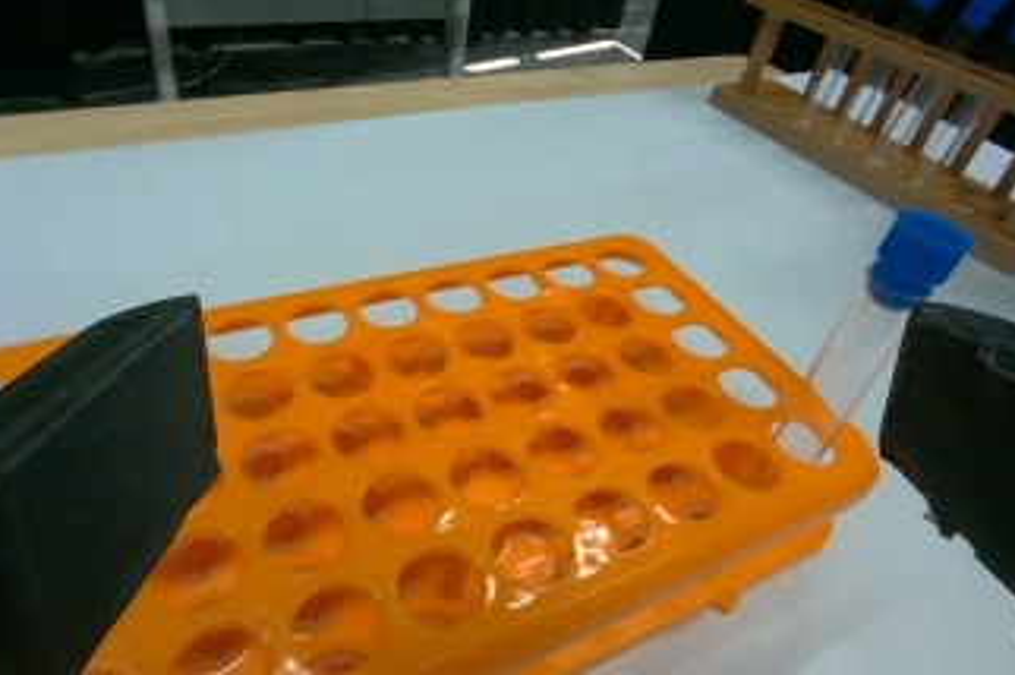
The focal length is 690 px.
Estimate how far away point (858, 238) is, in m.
0.392
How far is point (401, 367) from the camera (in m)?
0.201
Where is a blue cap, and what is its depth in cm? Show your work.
Location: (925, 247)
Endpoints: (888, 308), (941, 219)
Size in the image = sqrt((941 - 888)^2 + (308 - 219)^2) = 104 px
Physical size: about 2.3 cm
Distance from the camera = focal length * physical size / size in the image = 690 * 2.3 / 104 = 15.3 cm
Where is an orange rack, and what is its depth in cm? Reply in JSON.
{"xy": [509, 490], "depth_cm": 16.9}
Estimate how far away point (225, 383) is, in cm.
18.1
